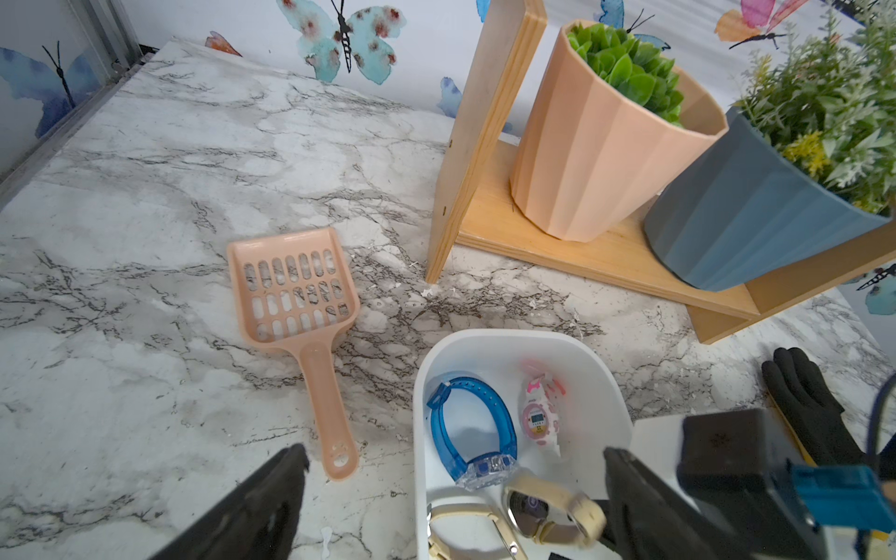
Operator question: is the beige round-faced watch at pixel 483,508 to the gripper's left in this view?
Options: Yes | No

No

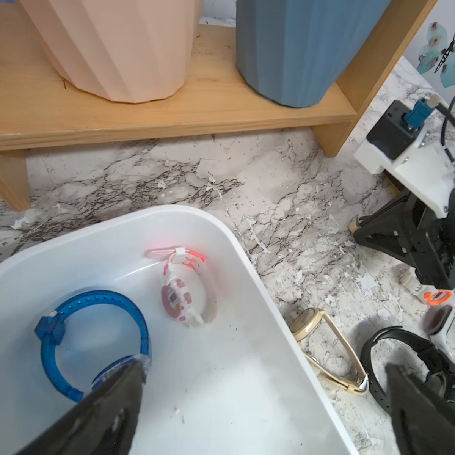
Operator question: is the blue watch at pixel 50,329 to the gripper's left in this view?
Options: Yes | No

Yes

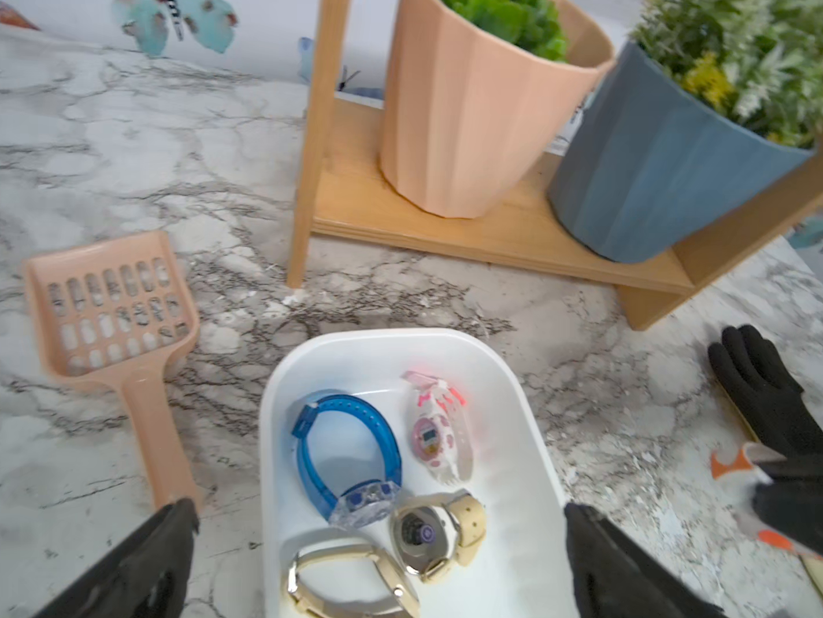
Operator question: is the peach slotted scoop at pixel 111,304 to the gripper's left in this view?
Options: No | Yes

Yes

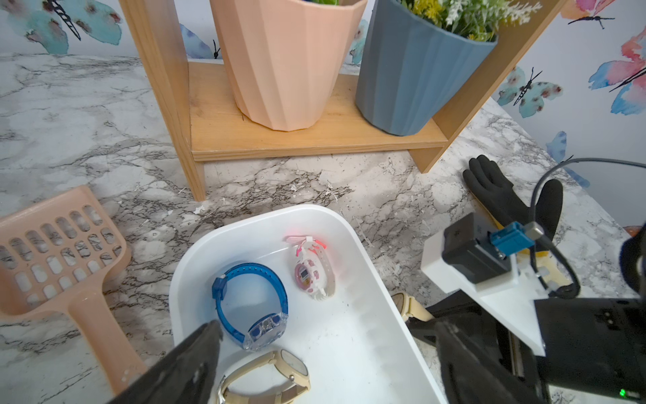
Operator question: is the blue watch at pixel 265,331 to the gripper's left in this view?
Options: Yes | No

Yes

